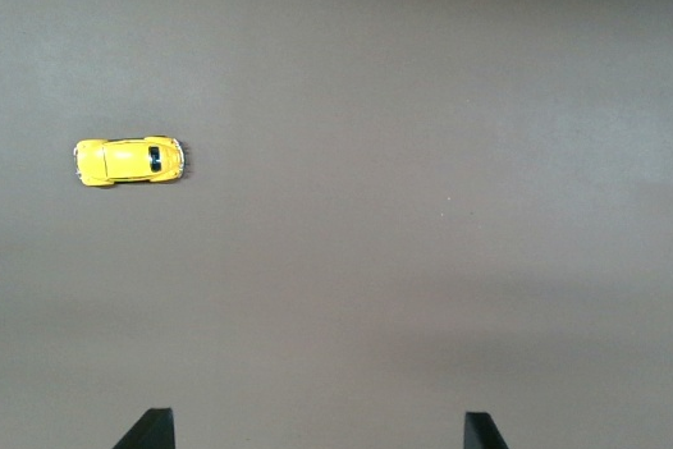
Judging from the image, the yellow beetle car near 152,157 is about 11 cm long.
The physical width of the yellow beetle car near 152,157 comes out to 4 cm.
